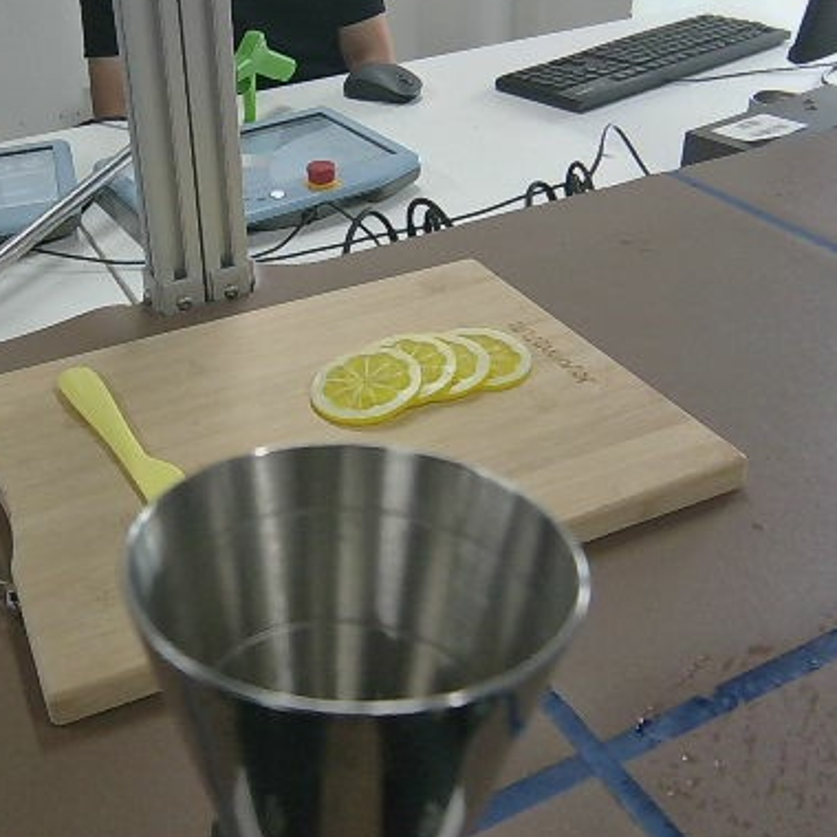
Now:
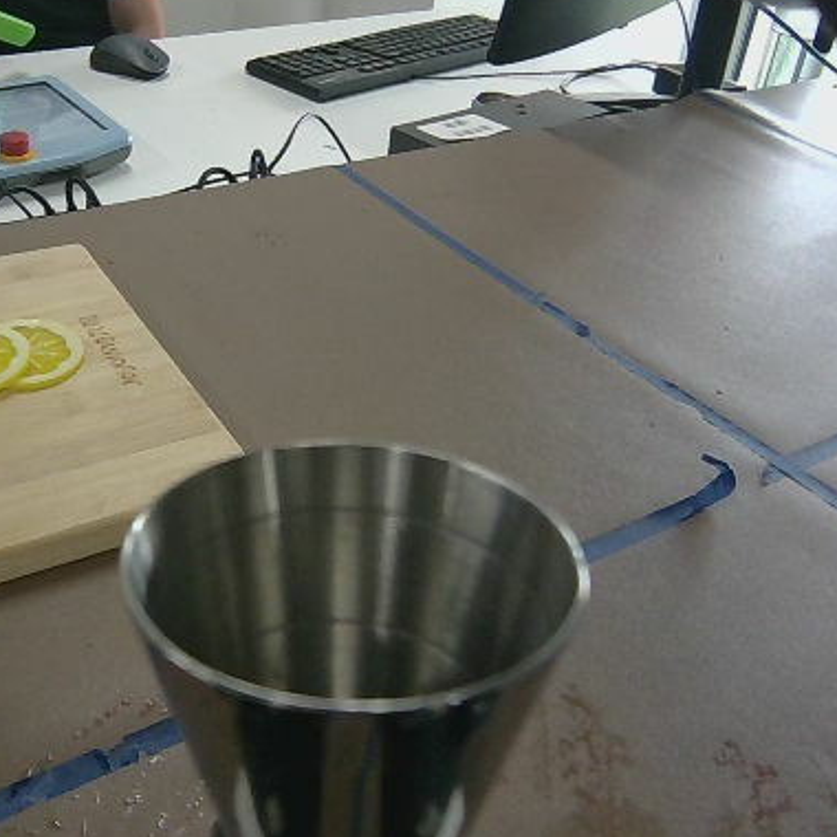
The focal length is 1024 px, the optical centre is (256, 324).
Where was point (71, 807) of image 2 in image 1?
[697, 742]
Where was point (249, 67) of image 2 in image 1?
[500, 83]
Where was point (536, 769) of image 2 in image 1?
out of view
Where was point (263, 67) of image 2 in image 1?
[515, 82]
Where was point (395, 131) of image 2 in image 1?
[690, 135]
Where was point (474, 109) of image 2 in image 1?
[758, 108]
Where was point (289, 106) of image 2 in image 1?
[552, 119]
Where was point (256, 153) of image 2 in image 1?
[575, 165]
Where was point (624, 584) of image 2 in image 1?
out of view
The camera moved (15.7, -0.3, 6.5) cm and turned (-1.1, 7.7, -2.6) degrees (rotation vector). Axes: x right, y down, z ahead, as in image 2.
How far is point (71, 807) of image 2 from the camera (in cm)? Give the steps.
Match in image 1: (697, 742)
Lens distortion: small
Without the rotation = (697, 742) rotated by (1.1, -7.7, 2.6) degrees = (522, 716)
Parallax in x = 522 - 71 = 451 px
Pixels from centre = 522 - 256 = 266 px
Depth = (focal length · move right - pixels from centre · move ahead) / parallax = (1024 · 15.7 - 266 · 6.5) / 451 = (16076.8 - 1729) / 451 = 14347.8 / 451 = 31.8 cm
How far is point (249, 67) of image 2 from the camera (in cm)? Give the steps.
Match in image 1: (500, 83)
Lens distortion: small
Without the rotation = (500, 83) rotated by (1.1, -7.7, 2.6) degrees = (370, 76)
Parallax in x = 370 - 249 = 121 px
Pixels from centre = 370 - 256 = 114 px
Depth = (focal length · move right - pixels from centre · move ahead) / parallax = (1024 · 15.7 - 114 · 6.5) / 121 = (16076.8 - 741) / 121 = 15335.8 / 121 = 126.7 cm
